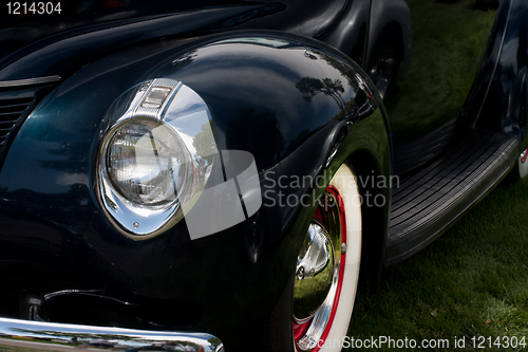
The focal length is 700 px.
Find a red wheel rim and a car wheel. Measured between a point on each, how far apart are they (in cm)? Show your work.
Red wheel rim: pixel (337, 294), depth ≈ 188.8 cm
Car wheel: pixel (327, 267), depth ≈ 180.2 cm
Difference across the image ≈ 8.9 cm
Depth difference = 188.8 - 180.2 = 8.6 cm
Straight-line distance = √(difference across the image² + depth difference²) = √(8.9² + 8.6²) = 12.4 cm
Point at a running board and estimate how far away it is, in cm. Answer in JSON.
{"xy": [446, 190], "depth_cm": 226.6}
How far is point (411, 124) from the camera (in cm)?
240.7
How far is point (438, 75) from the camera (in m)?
2.458
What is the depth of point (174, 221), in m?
1.382
